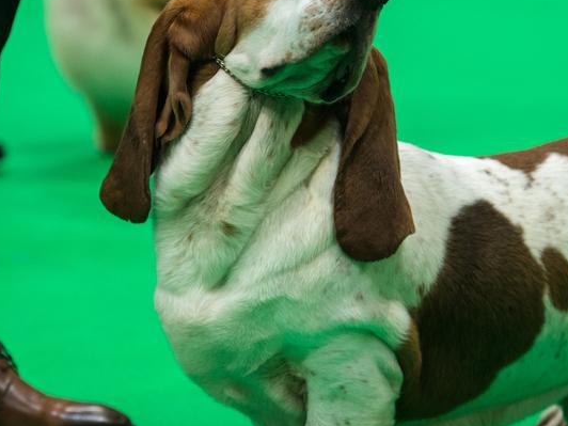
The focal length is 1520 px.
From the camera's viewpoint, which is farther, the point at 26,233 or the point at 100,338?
the point at 26,233

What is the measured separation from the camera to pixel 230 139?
235 centimetres

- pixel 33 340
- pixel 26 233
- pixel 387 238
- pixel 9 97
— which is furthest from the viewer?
pixel 9 97

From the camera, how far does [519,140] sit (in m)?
5.31

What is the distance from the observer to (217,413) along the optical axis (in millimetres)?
3110

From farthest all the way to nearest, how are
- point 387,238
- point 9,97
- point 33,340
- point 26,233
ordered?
1. point 9,97
2. point 26,233
3. point 33,340
4. point 387,238

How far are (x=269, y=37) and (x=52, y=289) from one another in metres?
1.79

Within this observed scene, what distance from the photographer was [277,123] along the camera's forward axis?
2346 millimetres

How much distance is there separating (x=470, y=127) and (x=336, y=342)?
3.16 meters

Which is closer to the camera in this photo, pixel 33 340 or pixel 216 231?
pixel 216 231

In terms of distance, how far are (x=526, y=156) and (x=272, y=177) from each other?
56 centimetres

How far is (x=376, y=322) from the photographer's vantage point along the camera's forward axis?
7.73 ft

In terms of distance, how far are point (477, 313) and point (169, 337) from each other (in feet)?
1.66

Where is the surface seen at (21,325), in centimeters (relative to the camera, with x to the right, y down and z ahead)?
(-63, 27, 362)

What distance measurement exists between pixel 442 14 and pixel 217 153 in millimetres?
4670

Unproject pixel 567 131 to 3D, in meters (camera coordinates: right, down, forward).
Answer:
(1.01, -0.29, 5.44)

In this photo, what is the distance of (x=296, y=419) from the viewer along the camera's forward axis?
8.13ft

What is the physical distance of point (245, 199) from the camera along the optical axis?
2.35m

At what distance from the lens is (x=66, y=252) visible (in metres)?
4.23

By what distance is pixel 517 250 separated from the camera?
2530 millimetres

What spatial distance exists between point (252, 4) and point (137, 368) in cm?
127

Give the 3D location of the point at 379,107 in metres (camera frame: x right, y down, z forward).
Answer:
(0.15, -0.16, 2.35)

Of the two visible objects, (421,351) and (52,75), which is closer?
(421,351)
